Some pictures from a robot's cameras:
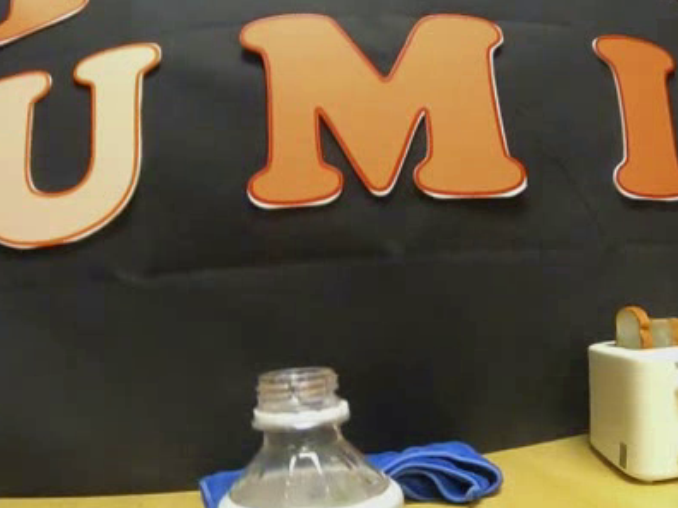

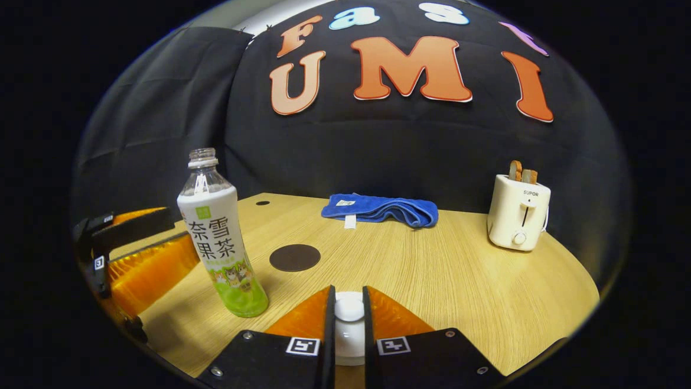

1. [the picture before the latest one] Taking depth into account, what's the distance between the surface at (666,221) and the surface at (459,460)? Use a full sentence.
The direct distance between the surface at (666,221) and the surface at (459,460) works out to 47.6 cm.
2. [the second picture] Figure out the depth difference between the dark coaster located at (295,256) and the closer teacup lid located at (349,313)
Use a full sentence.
With the teacup lid located at (349,313) set to zero depth, the dark coaster located at (295,256) sits at 20.9 cm.
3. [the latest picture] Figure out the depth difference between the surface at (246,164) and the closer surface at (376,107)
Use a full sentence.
The depth offset of the surface at (246,164) relative to the surface at (376,107) is 31.8 cm.
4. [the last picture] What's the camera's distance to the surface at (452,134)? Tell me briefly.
The surface at (452,134) is at a depth of 44.2 cm.
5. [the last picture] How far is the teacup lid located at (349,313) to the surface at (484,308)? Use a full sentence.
Measured point to point, the teacup lid located at (349,313) and the surface at (484,308) are 19.4 cm apart.
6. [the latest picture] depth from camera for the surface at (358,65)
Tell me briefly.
The depth of the surface at (358,65) is 48.7 cm.
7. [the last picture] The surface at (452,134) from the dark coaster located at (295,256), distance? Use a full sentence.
The straight-line distance between the surface at (452,134) and the dark coaster located at (295,256) is 52.0 cm.
